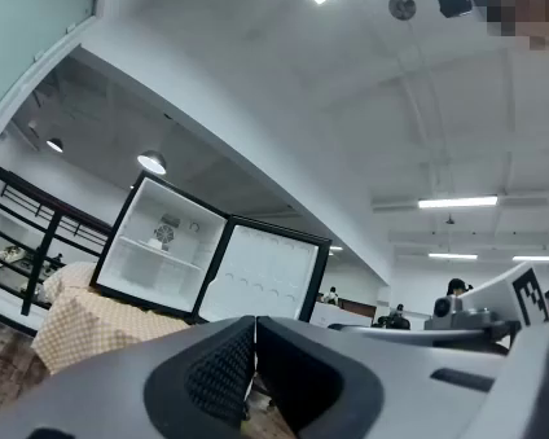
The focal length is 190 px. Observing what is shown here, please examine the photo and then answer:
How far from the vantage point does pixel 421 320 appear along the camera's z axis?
13.984ft

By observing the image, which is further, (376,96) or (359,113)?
(359,113)

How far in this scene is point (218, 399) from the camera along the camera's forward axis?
2.54 inches

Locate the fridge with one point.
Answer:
(158, 254)

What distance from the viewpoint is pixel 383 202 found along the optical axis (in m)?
4.308

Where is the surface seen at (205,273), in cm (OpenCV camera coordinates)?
(-27.4, 21.9, 73.2)

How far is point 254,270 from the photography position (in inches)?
27.85

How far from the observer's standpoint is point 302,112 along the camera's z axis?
2.794 metres

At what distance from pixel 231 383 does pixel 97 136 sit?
5416 millimetres

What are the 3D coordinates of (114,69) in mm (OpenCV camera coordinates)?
(-1296, -1296, 1083)

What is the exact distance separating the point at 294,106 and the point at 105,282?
9.872ft

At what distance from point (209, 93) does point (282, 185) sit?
1.331m

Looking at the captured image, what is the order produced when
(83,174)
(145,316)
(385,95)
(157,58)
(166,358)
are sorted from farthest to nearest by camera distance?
(83,174)
(385,95)
(157,58)
(145,316)
(166,358)

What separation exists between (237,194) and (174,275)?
3.665m

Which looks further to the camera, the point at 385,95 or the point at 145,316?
the point at 385,95

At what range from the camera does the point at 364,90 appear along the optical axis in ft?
7.835

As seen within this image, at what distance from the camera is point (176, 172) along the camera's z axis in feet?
13.071

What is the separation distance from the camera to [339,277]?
17.319 feet
